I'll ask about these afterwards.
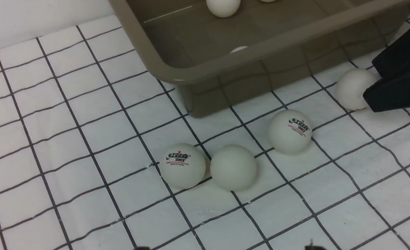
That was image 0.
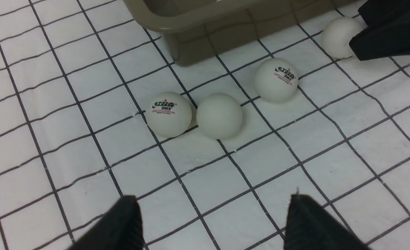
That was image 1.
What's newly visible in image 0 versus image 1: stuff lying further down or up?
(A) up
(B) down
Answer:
(A) up
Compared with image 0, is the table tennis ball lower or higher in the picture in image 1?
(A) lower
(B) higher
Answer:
(B) higher
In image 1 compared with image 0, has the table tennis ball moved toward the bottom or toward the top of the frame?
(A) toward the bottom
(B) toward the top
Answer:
(B) toward the top
